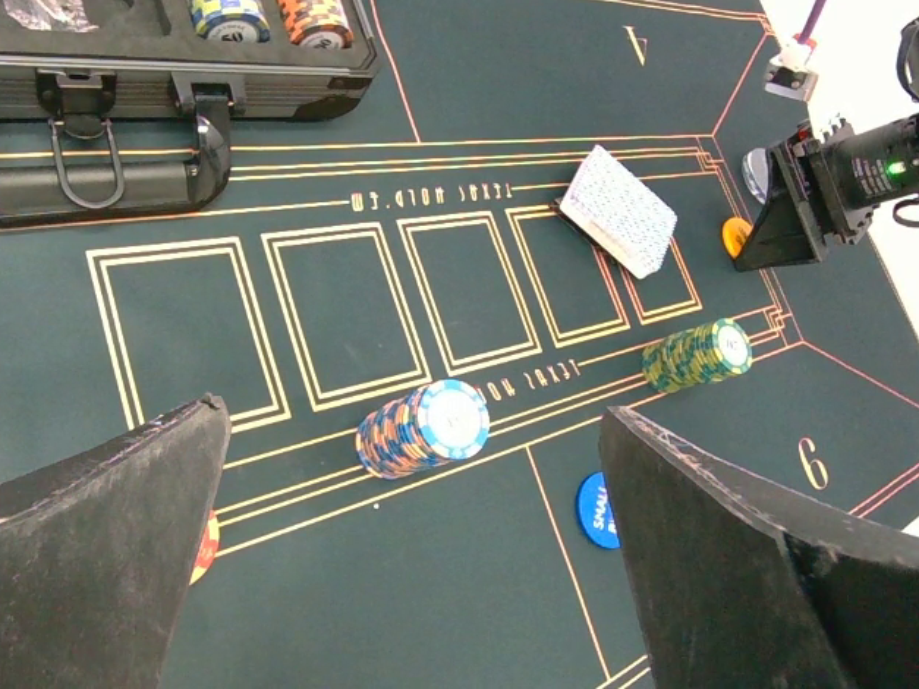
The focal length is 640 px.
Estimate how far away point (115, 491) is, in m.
0.100
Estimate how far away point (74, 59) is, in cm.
28.8
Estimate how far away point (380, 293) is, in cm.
39.1
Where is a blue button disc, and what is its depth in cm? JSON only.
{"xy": [597, 521], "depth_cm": 41.0}
